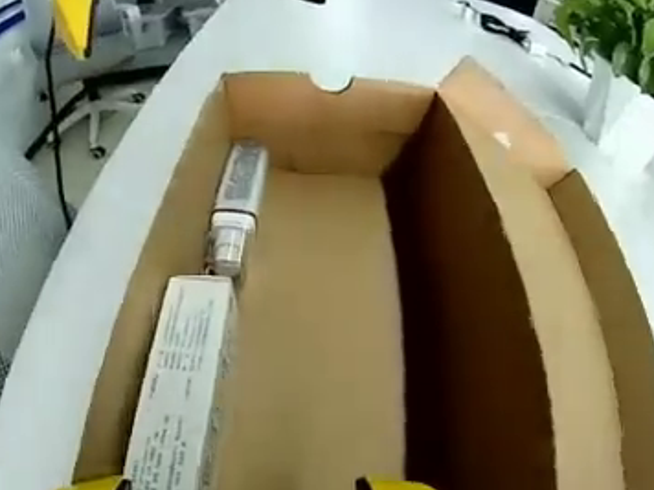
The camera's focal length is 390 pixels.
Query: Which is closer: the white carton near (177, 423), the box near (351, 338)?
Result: the white carton
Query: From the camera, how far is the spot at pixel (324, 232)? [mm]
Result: 272 mm
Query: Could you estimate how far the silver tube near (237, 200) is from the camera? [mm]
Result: 244 mm
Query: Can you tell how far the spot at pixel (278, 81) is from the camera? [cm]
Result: 25.5 cm
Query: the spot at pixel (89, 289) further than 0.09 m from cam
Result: yep
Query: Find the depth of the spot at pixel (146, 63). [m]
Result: 1.904 m
